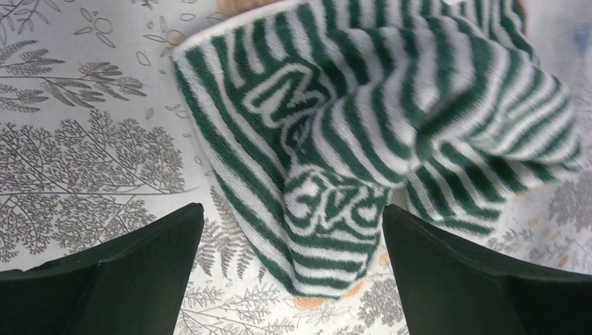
### Roughly how far is point <543, 262> from point <257, 221> in the actual scene?
1) 46 cm
2) 69 cm
3) 20 cm
4) 31 cm
1

### how far apart point <108, 181> and point <174, 250>
1) 10 cm
2) 35 cm
3) 19 cm
1

### Can you tell how far point <171, 49> is from the camera?
1) 12 cm
2) 6 cm
3) 18 cm
4) 9 cm
3

### Range to point <257, 221>?
1) 12 cm
2) 7 cm
3) 21 cm
4) 37 cm
3

